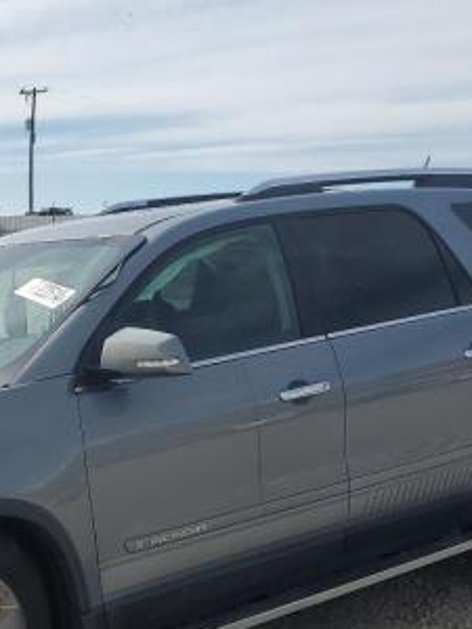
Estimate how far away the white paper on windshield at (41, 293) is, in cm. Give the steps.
Endpoints: (14, 294), (75, 290)
Actual size ≈ 21.1 cm
Size in the image = √((75 − 14)² + (294 − 290)²) = 61 px
Focal length ≈ 1080 px
Depth = focal length × actual size ÷ size in the image = 1080 × 21.1 ÷ 61 = 373.6 cm
